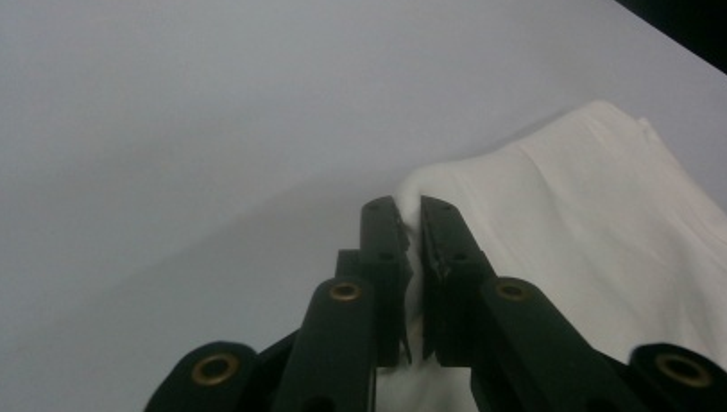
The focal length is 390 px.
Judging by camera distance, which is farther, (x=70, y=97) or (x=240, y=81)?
(x=240, y=81)

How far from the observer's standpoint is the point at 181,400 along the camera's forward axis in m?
0.053

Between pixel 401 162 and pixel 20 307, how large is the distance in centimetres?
16.8

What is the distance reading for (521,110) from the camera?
0.281 meters

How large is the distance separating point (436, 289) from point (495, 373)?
20 mm

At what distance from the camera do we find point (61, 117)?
0.171m

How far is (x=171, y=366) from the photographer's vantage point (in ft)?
0.431

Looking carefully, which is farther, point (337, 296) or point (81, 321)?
point (81, 321)

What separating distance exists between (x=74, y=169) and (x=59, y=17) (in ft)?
0.332

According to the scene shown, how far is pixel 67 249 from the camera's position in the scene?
0.142m

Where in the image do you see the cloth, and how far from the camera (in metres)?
(563, 224), 0.221 metres

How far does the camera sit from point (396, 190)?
7.91 inches

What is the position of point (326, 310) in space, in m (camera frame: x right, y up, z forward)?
(-0.006, -0.018, 0.067)

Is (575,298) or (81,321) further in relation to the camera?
(575,298)

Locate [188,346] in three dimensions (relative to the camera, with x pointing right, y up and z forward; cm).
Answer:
(-6.1, -4.9, 13.6)

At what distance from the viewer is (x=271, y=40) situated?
0.780 ft

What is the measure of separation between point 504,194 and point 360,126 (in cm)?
8.9

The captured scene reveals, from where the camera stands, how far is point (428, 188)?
205 mm
